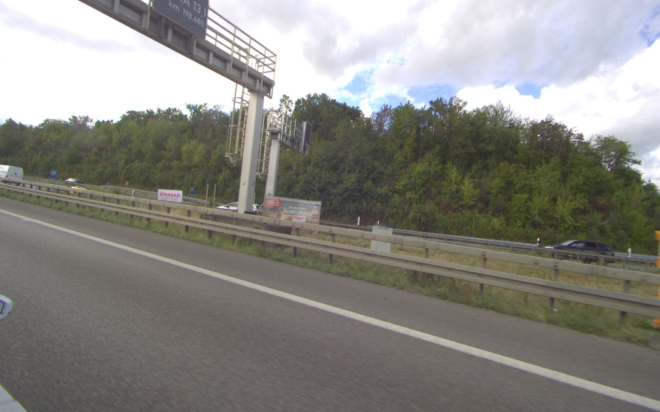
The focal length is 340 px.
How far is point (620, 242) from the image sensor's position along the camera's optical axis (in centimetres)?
5157

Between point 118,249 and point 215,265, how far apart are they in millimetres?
2670

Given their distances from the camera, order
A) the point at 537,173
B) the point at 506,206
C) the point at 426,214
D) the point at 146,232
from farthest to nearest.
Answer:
1. the point at 537,173
2. the point at 506,206
3. the point at 426,214
4. the point at 146,232

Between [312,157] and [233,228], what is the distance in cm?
5721

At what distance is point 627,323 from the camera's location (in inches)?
246

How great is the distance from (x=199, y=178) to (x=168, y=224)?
59320mm

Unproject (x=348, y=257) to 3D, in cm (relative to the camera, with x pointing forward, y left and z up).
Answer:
(892, -45, -106)

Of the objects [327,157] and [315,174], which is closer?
[315,174]

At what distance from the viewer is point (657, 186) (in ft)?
240

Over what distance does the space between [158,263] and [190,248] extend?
2815mm

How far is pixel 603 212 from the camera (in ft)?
196

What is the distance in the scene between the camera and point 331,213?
56.1m

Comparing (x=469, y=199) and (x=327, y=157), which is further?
(x=327, y=157)

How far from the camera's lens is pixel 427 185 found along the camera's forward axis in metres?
57.2

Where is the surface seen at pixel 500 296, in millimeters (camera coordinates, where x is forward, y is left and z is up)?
(8104, -4037, -1870)

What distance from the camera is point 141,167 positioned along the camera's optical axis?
75318 millimetres

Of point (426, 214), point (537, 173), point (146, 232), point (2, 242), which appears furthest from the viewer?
point (537, 173)

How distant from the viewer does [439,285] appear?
821cm

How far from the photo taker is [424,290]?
7.73 metres

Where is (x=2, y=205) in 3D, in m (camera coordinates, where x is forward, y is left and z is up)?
(16.46, 15.94, 0.48)

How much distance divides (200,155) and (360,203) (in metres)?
36.8

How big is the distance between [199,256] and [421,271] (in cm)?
566

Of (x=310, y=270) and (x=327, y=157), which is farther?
(x=327, y=157)
